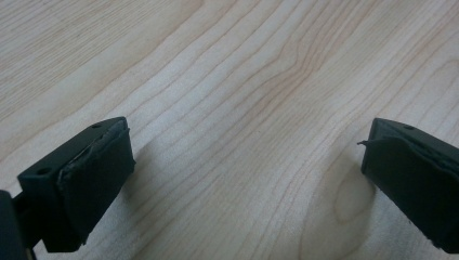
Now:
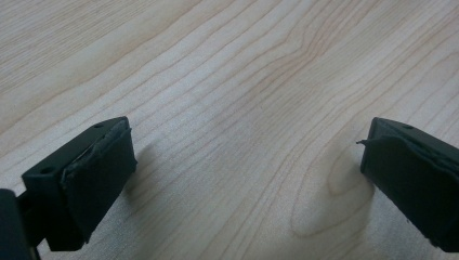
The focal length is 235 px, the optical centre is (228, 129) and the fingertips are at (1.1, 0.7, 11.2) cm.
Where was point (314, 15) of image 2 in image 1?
[306, 28]
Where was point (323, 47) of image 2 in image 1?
[318, 61]
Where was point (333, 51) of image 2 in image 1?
[329, 65]
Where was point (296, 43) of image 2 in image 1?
[290, 59]
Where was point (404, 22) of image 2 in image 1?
[397, 30]
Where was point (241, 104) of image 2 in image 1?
[238, 127]
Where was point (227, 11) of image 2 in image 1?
[216, 28]
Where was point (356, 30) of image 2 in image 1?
[350, 42]
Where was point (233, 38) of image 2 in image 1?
[224, 57]
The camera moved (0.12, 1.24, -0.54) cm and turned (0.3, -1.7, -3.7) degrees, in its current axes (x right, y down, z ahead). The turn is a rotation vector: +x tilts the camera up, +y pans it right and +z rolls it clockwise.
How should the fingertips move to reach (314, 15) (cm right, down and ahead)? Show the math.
Same point in image 1: (306, 28)
Lens distortion: small
Without the rotation = (306, 28) rotated by (-0.3, 1.7, 3.7) degrees = (320, 34)
Disparity in y = 34 − 15 = 19 px
Pixels from centre = 34 − 129 = -95 px
Depth = (focal length × move down − pixels from centre × move ahead) / disparity = (235 × 1.24 − (-95) × (-0.54)) / 19 = (291.4 − 51.3) / 19 = 240.1 / 19 = 12.6 cm
Right of the camera = (x − centre x) × depth / focal length = (314 − 228) × 12.6 / 235 = 4.6 cm
Down from the camera = (y − centre y) × depth / focal length = (15 − 129) × 12.6 / 235 = -6.1 cm
From the fingertips = (right, down, depth) − fingertips = (4.6, -6.1, 12.6) − (1.1, 0.7, 11.2) = (3.5, -6.8, 1.4) cm
Would the fingertips close on that exact spot? no
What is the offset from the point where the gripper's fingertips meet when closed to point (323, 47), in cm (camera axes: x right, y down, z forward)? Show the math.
Same point in image 1: (318, 61)
Lens distortion: small
Without the rotation = (318, 61) rotated by (-0.3, 1.7, 3.7) degrees = (330, 68)
Disparity in y = 68 − 47 = 21 px
Pixels from centre = 68 − 129 = -61 px
Depth = (focal length × move down − pixels from centre × move ahead) / disparity = (235 × 1.24 − (-61) × (-0.54)) / 21 = (291.4 − 32.94) / 21 = 258.46 / 21 = 12.3 cm
Right of the camera = (x − centre x) × depth / focal length = (323 − 228) × 12.3 / 235 = 5.0 cm
Down from the camera = (y − centre y) × depth / focal length = (47 − 129) × 12.3 / 235 = -4.3 cm
From the fingertips = (right, down, depth) − fingertips = (5.0, -4.3, 12.3) − (1.1, 0.7, 11.2) = (3.9, -5.0, 1.1) cm
Would the fingertips close on that exact spot? no
